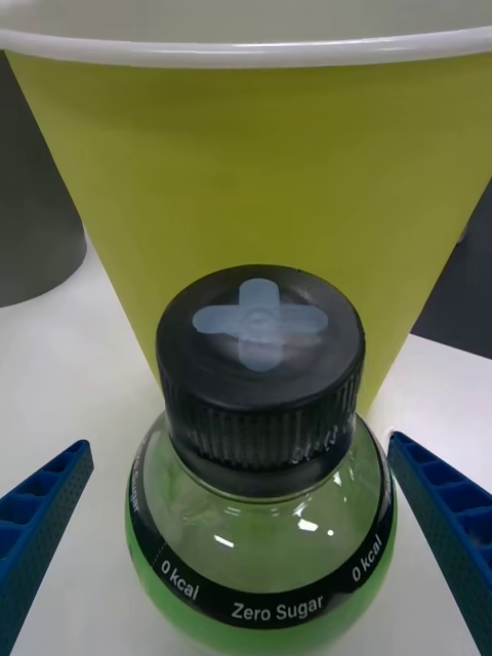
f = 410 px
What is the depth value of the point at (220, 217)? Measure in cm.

The distance between the lens and the point at (220, 217) is 11.5 centimeters.

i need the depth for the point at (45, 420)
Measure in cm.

The point at (45, 420) appears at a camera distance of 28.8 centimeters.

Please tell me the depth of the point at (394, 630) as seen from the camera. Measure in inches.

The point at (394, 630) appears at a camera distance of 7.6 inches.

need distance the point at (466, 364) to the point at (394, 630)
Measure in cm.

The actual distance between the point at (466, 364) and the point at (394, 630) is close to 19.4 centimeters.

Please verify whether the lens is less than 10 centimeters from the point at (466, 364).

no

